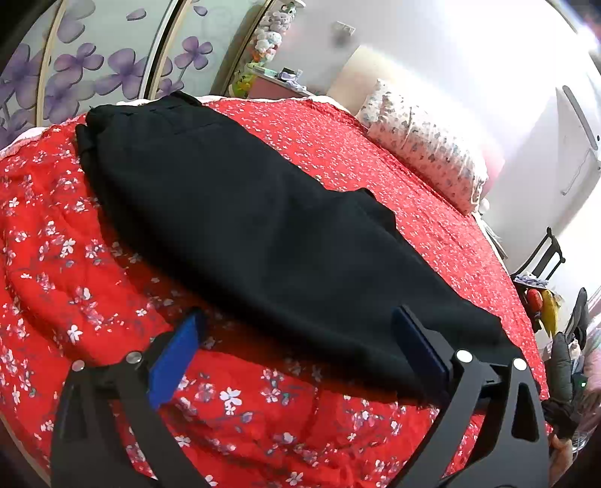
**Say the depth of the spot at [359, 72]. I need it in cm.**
128.2 cm.

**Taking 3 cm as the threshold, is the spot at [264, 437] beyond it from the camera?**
Yes.

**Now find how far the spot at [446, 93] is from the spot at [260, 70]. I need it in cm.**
140.9 cm.

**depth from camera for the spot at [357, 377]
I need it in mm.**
124 mm.

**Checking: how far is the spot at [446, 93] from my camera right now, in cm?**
121.6 cm.

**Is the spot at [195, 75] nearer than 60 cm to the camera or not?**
No.

